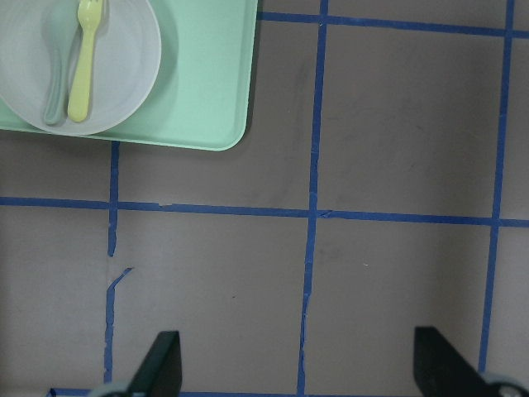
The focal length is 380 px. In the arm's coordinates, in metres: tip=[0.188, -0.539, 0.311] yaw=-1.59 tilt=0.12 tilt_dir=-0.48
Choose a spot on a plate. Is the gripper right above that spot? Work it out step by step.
Plate: at (127, 57)
Going straight down, the gripper lands at: (265, 247)
Gap right in the picture ≈ -0.159 m
Gap up in the picture ≈ 0.233 m
Picture right, in the arm's axes = (cos(yaw), sin(yaw)) = (cos(-1.59), sin(-1.59)) = (-0.019, -1.000)
Picture up, in the arm's axes = (-sin(yaw), cos(yaw)) = (1.000, -0.019)
Move = gap right × picture right + gap up × picture up = -0.159 × (-0.019, -1.000) + 0.233 × (1.000, -0.019) = (0.236, 0.155) m
New position = tip + move = (0.188, -0.539) + (0.236, 0.155) = (0.424, -0.384) m
Length of the move = √(0.236² + 0.155²) = 0.282 m
Lined up (within 0.02 m)? 0.282 ≥ 0.02, so no
